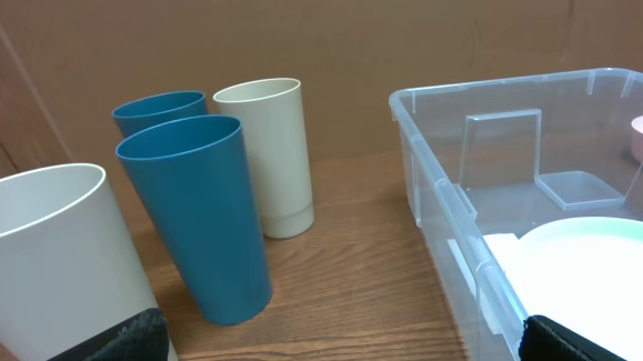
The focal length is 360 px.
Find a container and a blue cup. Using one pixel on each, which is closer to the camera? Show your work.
Container: at (520, 161), depth ~ 46.4 cm
Blue cup: at (182, 158), depth ~ 23.1 cm
Comparison: 23.1 < 46.4
Closer to the camera: blue cup
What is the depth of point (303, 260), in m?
0.389
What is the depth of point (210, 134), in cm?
30.6
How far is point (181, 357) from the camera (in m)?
0.296
